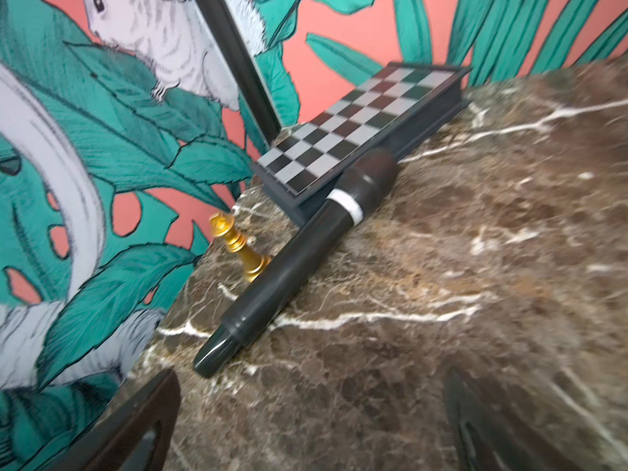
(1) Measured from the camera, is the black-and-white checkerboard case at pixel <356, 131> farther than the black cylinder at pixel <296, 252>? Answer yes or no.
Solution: Yes
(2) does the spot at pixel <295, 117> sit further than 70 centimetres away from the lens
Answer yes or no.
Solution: No
